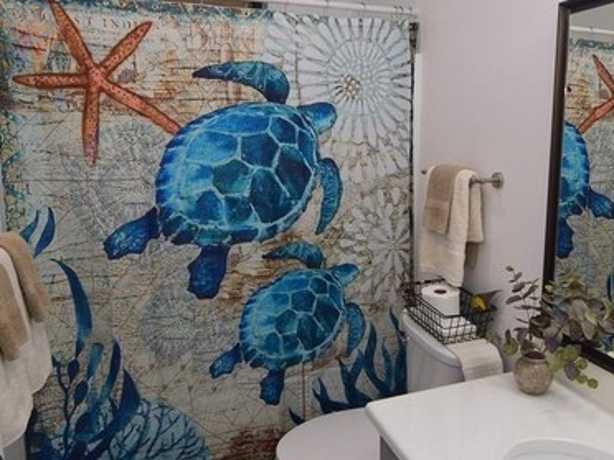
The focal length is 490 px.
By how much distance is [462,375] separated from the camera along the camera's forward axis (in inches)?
58.4

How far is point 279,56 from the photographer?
1.87 m

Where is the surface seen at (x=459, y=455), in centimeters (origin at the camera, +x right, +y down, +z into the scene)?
(33, 48, 104)

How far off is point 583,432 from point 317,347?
119cm

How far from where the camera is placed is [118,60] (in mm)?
1755

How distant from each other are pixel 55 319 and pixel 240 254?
661 millimetres

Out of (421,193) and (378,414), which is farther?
(421,193)

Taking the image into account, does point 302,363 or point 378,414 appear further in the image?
point 302,363

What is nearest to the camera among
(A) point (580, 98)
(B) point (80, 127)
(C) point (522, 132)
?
(A) point (580, 98)

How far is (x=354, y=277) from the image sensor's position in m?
2.11

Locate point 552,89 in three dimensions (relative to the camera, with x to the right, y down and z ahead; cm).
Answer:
(69, -39, 128)

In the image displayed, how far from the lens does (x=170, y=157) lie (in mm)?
1839

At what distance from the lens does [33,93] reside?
5.59ft

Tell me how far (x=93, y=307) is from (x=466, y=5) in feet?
5.62

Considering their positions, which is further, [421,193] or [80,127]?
[421,193]

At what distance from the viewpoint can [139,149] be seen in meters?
1.82

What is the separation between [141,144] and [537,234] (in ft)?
4.50

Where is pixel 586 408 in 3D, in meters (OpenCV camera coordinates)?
(0.70, 0.45, 1.18)

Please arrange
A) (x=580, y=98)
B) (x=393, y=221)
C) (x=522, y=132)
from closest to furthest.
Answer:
1. (x=580, y=98)
2. (x=522, y=132)
3. (x=393, y=221)

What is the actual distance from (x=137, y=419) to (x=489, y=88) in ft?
5.84

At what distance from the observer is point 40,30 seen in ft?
5.49

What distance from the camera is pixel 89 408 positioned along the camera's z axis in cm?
195

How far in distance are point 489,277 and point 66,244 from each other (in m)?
1.47
